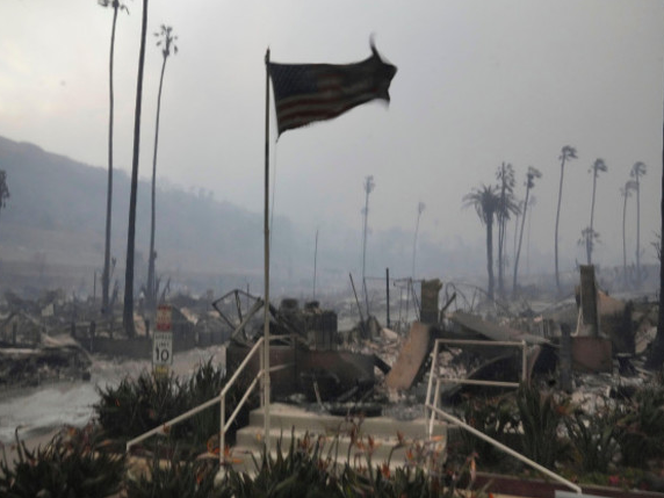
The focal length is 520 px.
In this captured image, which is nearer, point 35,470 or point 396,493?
point 396,493

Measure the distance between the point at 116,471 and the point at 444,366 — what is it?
8367mm

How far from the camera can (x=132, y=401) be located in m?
8.17

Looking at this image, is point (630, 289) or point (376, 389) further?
point (630, 289)

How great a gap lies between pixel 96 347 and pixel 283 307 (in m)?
9.82

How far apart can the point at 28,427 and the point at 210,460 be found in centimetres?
528

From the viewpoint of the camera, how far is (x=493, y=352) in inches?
391

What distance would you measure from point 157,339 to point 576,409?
19.1 feet

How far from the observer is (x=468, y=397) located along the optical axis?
8313 mm

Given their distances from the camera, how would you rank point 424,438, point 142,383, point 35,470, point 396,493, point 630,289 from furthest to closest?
1. point 630,289
2. point 142,383
3. point 424,438
4. point 35,470
5. point 396,493

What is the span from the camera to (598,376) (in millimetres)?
11761

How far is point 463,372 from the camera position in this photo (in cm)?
1158

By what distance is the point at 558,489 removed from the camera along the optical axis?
591cm

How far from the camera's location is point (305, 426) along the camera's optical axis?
7350mm

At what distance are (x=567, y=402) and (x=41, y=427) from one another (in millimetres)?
9056

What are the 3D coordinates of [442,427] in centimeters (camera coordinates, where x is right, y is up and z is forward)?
(146, -236, 697)

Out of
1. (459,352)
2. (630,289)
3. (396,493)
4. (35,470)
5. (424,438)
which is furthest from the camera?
(630,289)

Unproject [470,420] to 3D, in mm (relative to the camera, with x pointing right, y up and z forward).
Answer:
(1863, -2310, 7128)

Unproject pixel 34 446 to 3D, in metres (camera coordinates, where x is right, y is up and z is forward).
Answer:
(-4.89, -3.24, 8.47)

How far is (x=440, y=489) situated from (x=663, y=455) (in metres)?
4.69

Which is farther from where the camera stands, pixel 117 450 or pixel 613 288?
pixel 613 288

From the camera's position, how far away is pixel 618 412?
23.9 ft

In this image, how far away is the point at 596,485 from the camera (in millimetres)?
5889
